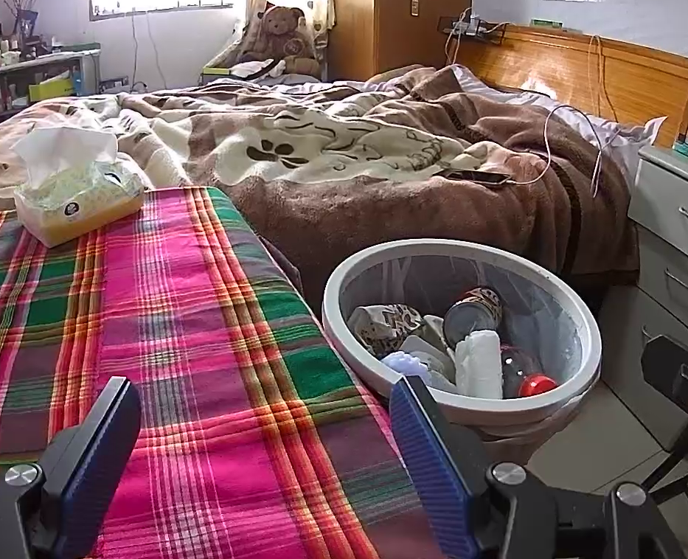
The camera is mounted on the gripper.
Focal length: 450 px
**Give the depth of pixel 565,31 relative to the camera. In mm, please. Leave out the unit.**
1362

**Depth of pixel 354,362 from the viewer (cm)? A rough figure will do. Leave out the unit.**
30

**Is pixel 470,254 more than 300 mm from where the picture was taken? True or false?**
True

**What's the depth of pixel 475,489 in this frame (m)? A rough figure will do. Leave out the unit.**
0.08

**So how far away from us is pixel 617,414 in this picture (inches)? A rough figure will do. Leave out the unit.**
36

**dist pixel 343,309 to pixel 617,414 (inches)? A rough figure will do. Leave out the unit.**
36

